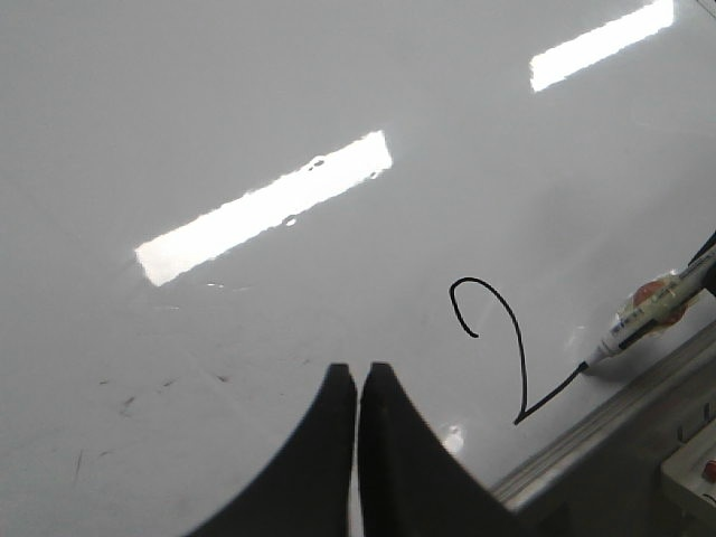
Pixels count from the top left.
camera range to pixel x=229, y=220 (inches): 14.3
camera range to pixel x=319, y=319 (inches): 13.8
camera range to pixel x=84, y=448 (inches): 11.6
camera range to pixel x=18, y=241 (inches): 13.0
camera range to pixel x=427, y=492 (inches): 2.7
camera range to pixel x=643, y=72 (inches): 19.8
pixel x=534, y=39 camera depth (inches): 19.3
